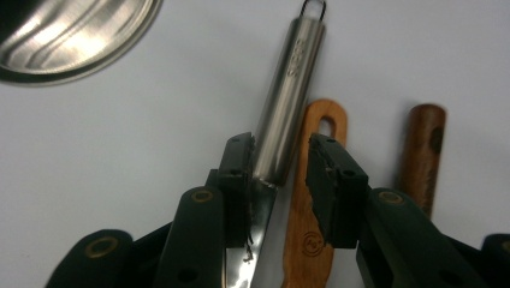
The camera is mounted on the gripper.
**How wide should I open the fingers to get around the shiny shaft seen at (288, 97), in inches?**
roughly 0.8 in

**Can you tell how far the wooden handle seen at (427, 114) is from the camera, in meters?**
roughly 0.136 m

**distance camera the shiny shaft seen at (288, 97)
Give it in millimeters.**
roughly 141 mm

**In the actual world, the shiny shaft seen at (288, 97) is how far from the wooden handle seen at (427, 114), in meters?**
roughly 0.073 m

